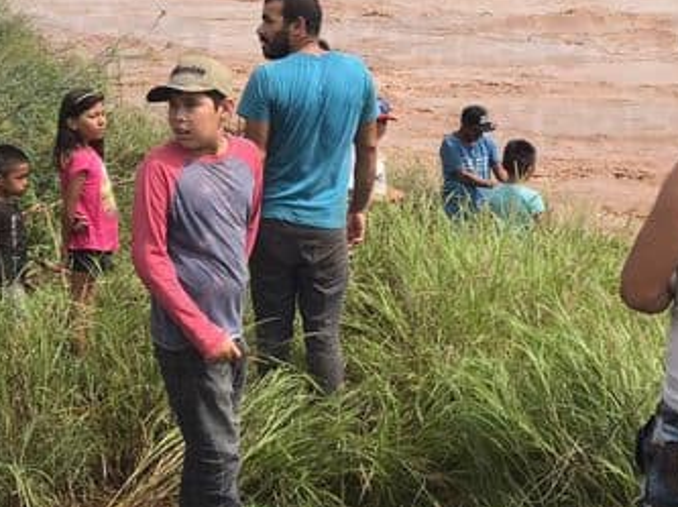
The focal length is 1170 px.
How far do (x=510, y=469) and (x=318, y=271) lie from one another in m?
0.99

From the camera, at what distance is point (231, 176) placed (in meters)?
3.09

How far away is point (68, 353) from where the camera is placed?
3.83 m

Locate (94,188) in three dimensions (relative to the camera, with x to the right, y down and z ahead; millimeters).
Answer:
(-987, -266, 4728)

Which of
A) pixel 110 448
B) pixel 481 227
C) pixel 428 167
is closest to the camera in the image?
pixel 110 448

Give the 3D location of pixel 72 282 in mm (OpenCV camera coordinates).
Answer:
(-1070, 110, 4737)

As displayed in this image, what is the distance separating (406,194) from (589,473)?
4.66 meters

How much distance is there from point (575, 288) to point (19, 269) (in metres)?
2.25

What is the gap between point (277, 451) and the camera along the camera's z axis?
3644 mm

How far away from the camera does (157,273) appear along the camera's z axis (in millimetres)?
2979

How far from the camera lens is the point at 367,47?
2314cm

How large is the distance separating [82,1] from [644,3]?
14.9 meters

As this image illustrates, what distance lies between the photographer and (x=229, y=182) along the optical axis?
10.1 feet

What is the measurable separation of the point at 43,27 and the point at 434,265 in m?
20.6

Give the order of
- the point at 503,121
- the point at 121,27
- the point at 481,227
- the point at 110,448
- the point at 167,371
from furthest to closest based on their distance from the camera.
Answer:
the point at 121,27 → the point at 503,121 → the point at 481,227 → the point at 110,448 → the point at 167,371

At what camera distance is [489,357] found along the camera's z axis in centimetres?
409

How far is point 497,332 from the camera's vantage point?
14.3ft

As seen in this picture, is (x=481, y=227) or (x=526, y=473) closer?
(x=526, y=473)

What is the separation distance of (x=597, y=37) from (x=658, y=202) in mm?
22330

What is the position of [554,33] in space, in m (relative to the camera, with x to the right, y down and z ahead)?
(4.62, -4.69, 24.53)

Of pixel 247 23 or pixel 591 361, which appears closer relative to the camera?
pixel 591 361

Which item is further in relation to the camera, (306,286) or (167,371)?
(306,286)

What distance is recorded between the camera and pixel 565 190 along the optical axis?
1218 cm
